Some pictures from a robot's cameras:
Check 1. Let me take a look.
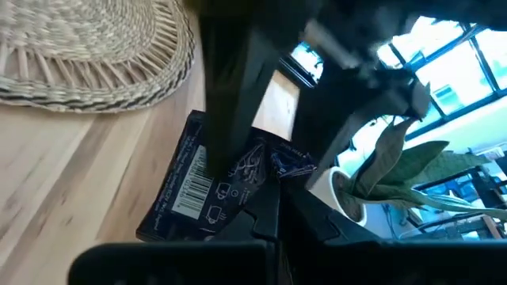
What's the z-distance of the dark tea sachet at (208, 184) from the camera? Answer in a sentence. Its depth is about 4.3 in.
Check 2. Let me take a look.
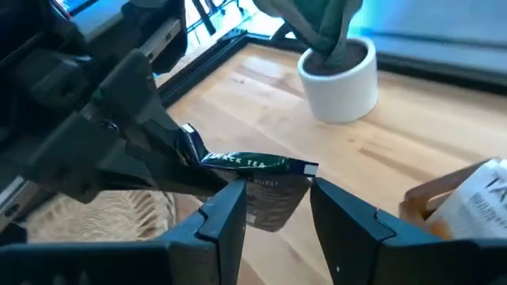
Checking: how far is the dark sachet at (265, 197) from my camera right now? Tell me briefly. About 4.7 in from the camera.
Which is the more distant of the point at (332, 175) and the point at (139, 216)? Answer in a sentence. I'd go with the point at (139, 216).
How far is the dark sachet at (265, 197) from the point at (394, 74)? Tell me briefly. Around 13.2 in.
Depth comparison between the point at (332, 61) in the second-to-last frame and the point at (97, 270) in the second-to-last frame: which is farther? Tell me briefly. The point at (332, 61) in the second-to-last frame.
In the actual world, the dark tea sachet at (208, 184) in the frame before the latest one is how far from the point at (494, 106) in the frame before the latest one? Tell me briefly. ~157.7 in
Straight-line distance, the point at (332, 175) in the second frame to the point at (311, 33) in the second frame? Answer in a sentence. The distance is about 6.3 in.
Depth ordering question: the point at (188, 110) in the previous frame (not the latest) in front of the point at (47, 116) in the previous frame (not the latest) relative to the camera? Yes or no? No
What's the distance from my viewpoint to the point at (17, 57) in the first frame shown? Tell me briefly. 8.8 in from the camera.
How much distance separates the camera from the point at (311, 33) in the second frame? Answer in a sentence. That's 10.7 in.
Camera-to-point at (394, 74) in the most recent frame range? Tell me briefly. Roughly 14.5 in from the viewpoint.
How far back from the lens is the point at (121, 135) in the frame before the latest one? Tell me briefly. 10.3 in, roughly.
